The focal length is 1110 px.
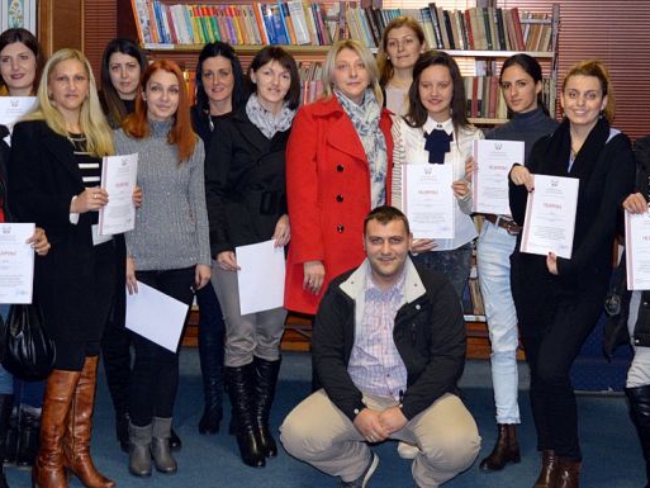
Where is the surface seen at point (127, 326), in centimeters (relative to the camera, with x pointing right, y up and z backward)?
(-87, -36, -484)

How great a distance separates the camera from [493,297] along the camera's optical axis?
518 cm

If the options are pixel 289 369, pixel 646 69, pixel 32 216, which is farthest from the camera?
pixel 646 69

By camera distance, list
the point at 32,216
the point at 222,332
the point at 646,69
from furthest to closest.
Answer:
the point at 646,69
the point at 222,332
the point at 32,216

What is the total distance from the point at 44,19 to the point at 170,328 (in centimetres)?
332

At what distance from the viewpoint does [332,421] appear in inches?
185

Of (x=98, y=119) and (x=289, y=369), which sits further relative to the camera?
(x=289, y=369)

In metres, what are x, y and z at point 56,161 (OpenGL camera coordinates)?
(-1.08, 0.33, -4.45)

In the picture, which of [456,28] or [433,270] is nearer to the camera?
[433,270]

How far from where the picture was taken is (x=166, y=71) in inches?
189

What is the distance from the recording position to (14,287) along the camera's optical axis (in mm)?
4327

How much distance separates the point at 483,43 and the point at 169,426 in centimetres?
367

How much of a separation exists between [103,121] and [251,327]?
121 cm

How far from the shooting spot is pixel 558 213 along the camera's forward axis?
4614mm

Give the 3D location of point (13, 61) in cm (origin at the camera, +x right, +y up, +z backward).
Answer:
(-141, 82, -498)

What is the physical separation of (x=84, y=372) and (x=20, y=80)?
136 cm

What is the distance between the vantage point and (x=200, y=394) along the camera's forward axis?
6.48 meters

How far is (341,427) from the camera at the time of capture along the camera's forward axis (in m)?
4.68

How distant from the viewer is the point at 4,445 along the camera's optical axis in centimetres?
466

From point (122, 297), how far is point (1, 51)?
1268 mm

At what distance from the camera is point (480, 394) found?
665 cm

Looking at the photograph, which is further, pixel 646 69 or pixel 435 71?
pixel 646 69

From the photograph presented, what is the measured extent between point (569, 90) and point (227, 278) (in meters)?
1.73
